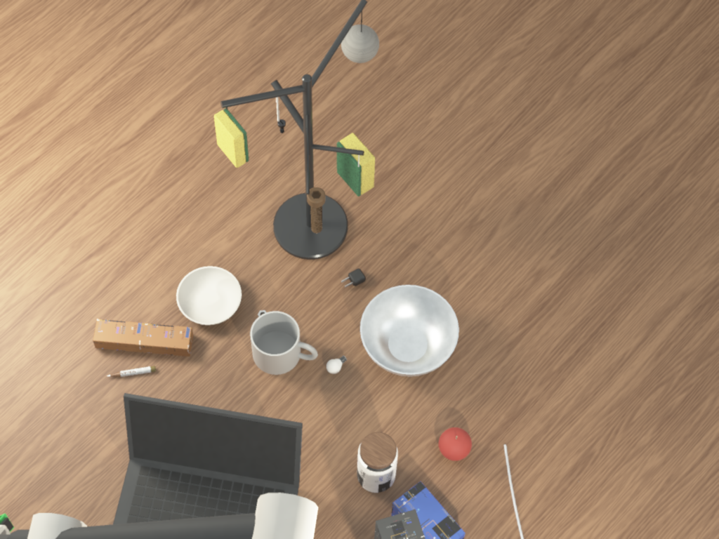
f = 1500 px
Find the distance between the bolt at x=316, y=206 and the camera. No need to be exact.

Around 2.5 metres.

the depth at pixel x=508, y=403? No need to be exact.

Approximately 2.8 metres.

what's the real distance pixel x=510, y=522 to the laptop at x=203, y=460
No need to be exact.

~0.6 metres

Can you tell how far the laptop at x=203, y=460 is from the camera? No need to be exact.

Depth: 2.7 metres.

